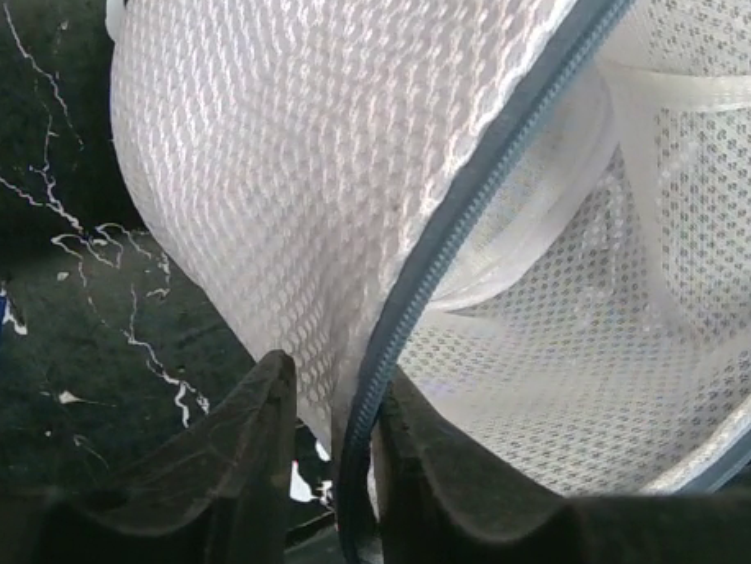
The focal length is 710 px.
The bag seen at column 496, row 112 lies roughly 71 millimeters from the fingertips.
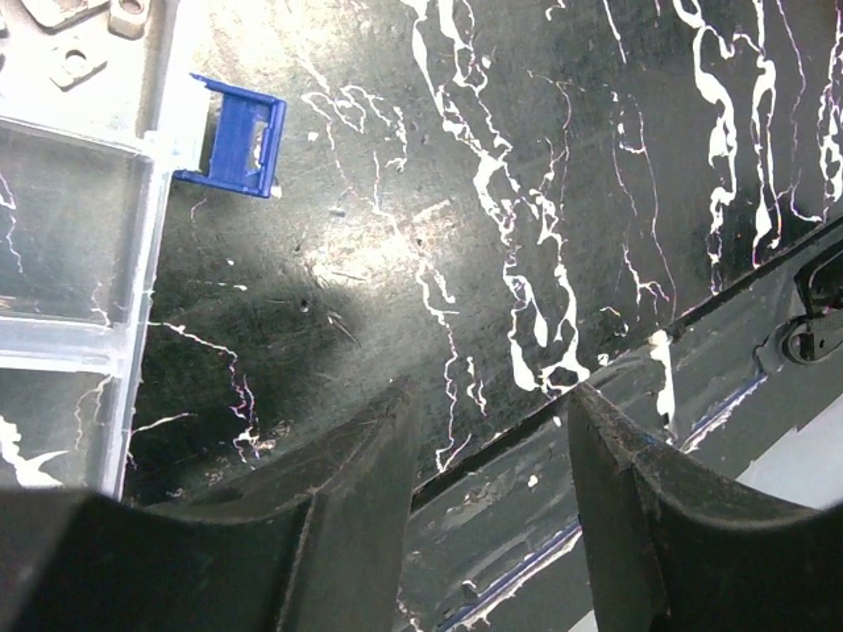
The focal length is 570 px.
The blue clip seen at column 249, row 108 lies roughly 96 millimeters from the fingertips.
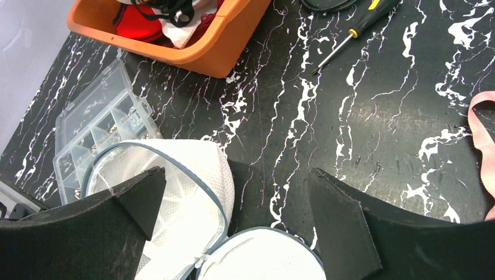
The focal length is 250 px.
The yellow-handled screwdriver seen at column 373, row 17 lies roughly 313 millimeters from the fingertips.
